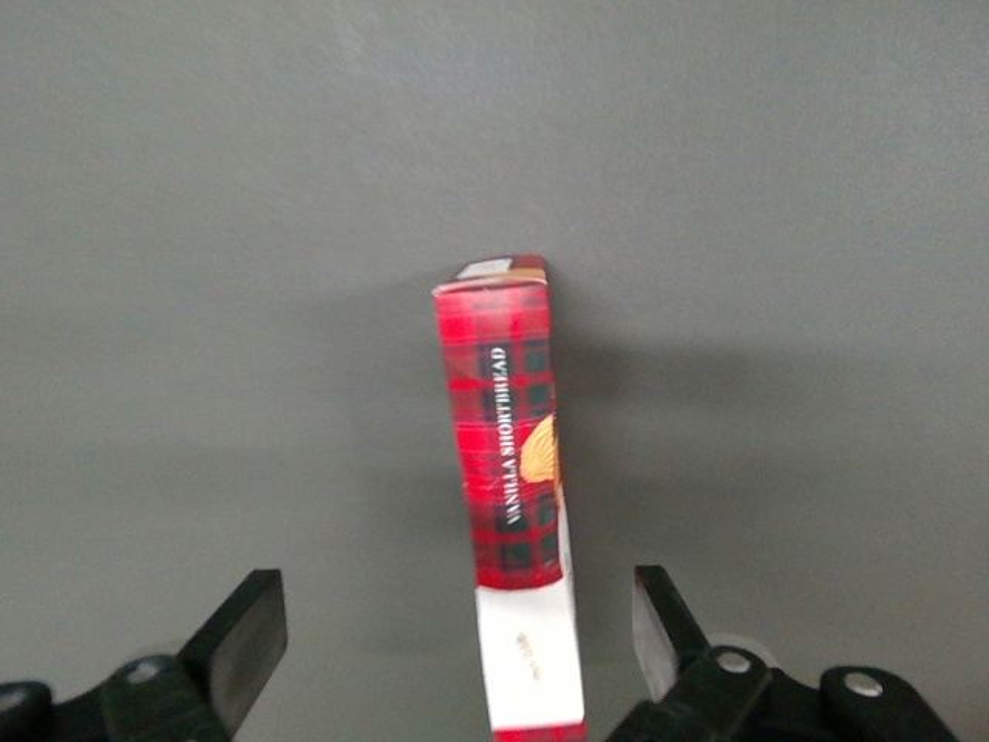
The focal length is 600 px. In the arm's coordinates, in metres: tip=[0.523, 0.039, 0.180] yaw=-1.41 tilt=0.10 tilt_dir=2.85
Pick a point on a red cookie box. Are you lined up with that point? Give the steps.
Red cookie box: at (510, 466)
Spot straight below the gripper: (474, 465)
Offset right in the image ≈ 0.014 m
Offset up in the image ≈ 0.001 m
Image right, in the arm's axes = (cos(yaw), sin(yaw)) = (cos(-1.41), sin(-1.41)) = (0.160, -0.987)
Image up, in the arm's axes = (-sin(yaw), cos(yaw)) = (0.987, 0.160)
Move = offset right * image right + offset up * image up = 0.014 * (0.160, -0.987) + 0.001 * (0.987, 0.160) = (0.003, -0.014) m
New position = tip + move = (0.523, 0.039) + (0.003, -0.014) = (0.526, 0.025) m
Distance to move = sqrt(0.003^2 + (-0.014)^2) = 0.014 m
Lined up (within 0.02 m)? 0.014 < 0.02, so yes
